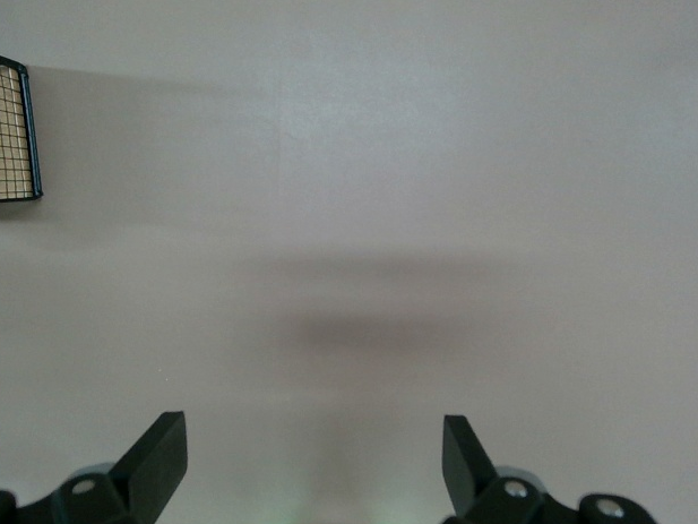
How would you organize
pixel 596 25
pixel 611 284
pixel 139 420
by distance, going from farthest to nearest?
pixel 139 420, pixel 611 284, pixel 596 25

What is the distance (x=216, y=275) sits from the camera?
566 millimetres

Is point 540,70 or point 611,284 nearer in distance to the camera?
point 540,70

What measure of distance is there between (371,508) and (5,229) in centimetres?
62.8

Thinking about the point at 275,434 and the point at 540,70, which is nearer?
the point at 540,70

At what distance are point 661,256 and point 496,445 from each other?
1.083ft

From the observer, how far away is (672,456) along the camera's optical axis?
0.606m

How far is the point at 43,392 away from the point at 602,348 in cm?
76.7

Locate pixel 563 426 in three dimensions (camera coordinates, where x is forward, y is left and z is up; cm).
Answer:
(60.0, -29.8, -22.7)

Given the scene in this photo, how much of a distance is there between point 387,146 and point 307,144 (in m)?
0.097

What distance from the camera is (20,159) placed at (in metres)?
0.524

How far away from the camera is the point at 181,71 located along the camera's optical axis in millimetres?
518

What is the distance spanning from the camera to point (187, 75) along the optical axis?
51.9 cm

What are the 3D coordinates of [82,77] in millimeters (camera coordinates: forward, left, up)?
(521, 320, 221)

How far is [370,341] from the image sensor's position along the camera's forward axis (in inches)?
22.85

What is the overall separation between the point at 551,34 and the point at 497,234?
0.238 metres

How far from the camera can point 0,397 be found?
0.606 m

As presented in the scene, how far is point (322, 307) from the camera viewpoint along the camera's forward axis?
22.53 inches

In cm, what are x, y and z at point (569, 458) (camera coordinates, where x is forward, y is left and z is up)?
(60.9, -31.1, -27.8)

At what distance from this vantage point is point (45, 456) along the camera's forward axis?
2.046ft

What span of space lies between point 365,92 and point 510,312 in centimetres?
33.2

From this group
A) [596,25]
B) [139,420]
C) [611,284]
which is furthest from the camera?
[139,420]
